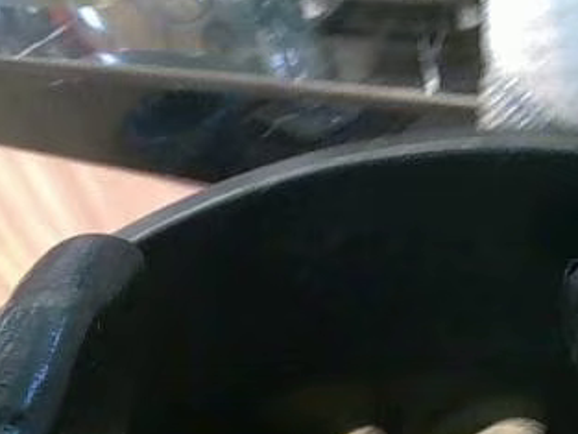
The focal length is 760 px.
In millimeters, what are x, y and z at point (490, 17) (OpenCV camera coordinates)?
(62, -61, 226)

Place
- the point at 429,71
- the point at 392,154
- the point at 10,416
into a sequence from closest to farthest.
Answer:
the point at 10,416
the point at 392,154
the point at 429,71

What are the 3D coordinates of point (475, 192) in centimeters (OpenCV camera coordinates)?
(5.6, -0.7, 22.4)

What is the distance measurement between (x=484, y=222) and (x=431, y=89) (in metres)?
0.133

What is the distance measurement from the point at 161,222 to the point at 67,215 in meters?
0.545

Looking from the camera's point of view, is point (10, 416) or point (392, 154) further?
point (392, 154)

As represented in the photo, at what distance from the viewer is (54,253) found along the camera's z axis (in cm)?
9.2

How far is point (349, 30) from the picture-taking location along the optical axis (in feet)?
1.326

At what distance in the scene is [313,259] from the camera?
24.3 centimetres

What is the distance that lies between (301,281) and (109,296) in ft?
0.551

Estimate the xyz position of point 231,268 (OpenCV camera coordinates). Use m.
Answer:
(-0.018, 0.016, 0.236)

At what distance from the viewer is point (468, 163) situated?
0.219 meters

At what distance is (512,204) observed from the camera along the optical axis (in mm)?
224

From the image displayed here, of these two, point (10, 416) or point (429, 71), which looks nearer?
point (10, 416)

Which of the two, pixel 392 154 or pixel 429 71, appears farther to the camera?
pixel 429 71

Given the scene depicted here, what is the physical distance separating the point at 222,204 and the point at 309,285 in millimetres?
45

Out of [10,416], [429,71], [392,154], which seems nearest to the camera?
[10,416]

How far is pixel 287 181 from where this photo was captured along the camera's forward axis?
0.740ft

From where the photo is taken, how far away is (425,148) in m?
0.220

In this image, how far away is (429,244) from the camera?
240mm

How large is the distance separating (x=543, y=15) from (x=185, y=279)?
0.421 feet

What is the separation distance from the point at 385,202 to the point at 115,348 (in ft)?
0.516

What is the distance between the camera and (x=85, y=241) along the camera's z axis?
93mm
